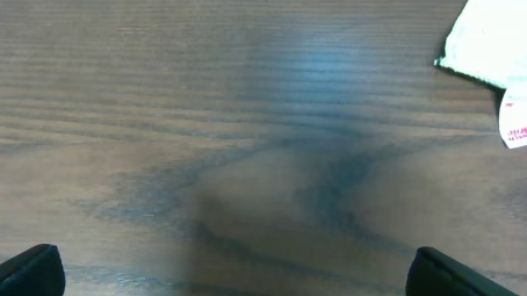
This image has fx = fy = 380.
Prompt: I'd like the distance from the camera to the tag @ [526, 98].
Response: 21.5 cm

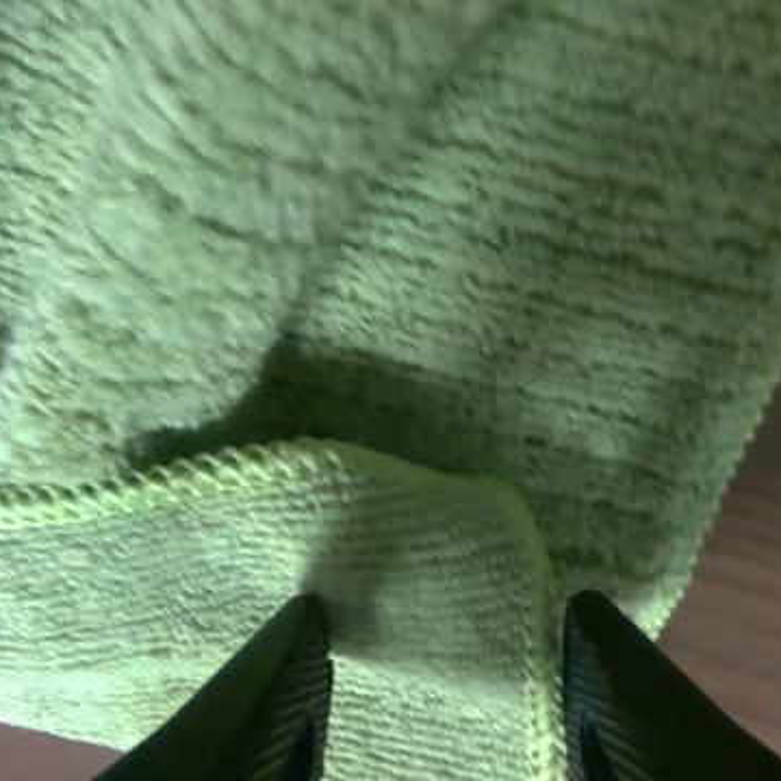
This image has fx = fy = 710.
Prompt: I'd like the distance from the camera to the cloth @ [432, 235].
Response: 8.2 cm

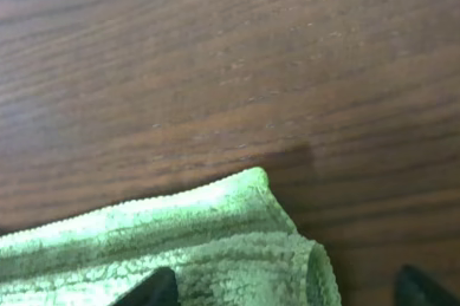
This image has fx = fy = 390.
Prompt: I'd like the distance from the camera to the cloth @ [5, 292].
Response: 12.9 cm

